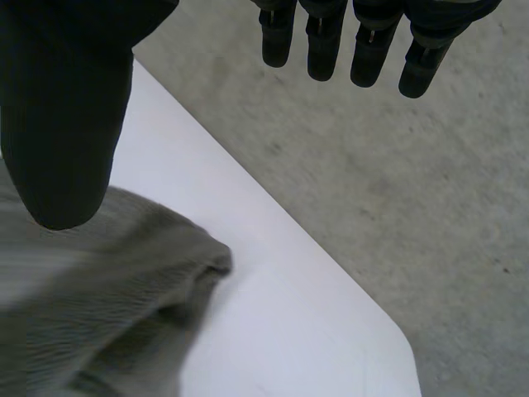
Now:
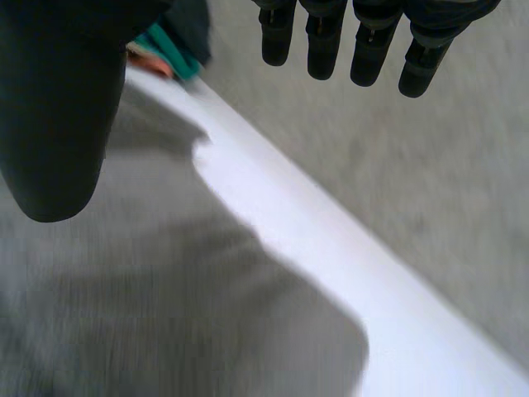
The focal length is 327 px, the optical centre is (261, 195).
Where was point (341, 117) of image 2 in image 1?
[208, 47]
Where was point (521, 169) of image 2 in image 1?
[360, 115]
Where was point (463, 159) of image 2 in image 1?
[315, 101]
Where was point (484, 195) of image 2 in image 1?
[330, 137]
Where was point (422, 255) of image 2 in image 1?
[277, 191]
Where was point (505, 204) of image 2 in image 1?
[345, 146]
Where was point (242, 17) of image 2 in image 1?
out of view
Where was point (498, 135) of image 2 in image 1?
[345, 80]
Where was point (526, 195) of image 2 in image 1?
[361, 139]
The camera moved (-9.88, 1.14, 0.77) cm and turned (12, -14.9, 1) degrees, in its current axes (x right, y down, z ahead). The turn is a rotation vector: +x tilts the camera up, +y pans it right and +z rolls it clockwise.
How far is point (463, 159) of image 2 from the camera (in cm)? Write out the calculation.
Same point in image 1: (315, 101)
Lens distortion: small
Without the rotation = (315, 101) rotated by (-12, 14.9, -1) degrees = (403, 166)
Parallax in x = 403 - 463 = -60 px
Pixels from centre = 403 - 261 = 142 px
Depth = (focal length × move right - pixels from centre × move ahead) / parallax = (327 × (-9.88) - 142 × 0.77) / (-60) = (-3230.76 - 109.34) / (-60) = -3340.1 / (-60) = 55.7 cm
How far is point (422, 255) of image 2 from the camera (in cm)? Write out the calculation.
Same point in image 1: (277, 191)
Lens distortion: small
Without the rotation = (277, 191) rotated by (-12, 14.9, -1) degrees = (367, 261)
Parallax in x = 367 - 422 = -55 px
Pixels from centre = 367 - 261 = 106 px
Depth = (focal length × move right - pixels from centre × move ahead) / parallax = (327 × (-9.88) - 106 × 0.77) / (-55) = (-3230.76 - 81.62) / (-55) = -3312.38 / (-55) = 60.2 cm
